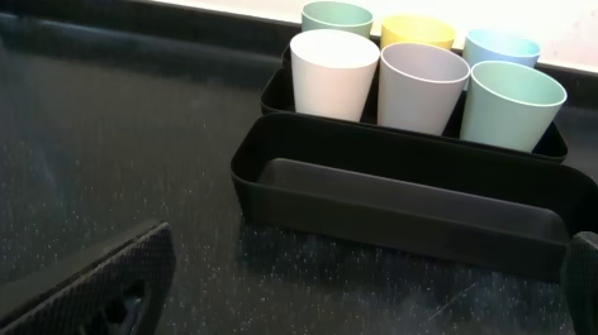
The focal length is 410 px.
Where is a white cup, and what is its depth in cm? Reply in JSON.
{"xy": [335, 56], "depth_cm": 38.8}
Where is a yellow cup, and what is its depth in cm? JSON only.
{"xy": [404, 28], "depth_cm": 42.9}
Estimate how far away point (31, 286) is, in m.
0.06
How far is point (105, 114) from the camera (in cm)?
39.1
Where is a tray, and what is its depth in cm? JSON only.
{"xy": [349, 181], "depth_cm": 34.1}
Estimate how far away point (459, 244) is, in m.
0.27
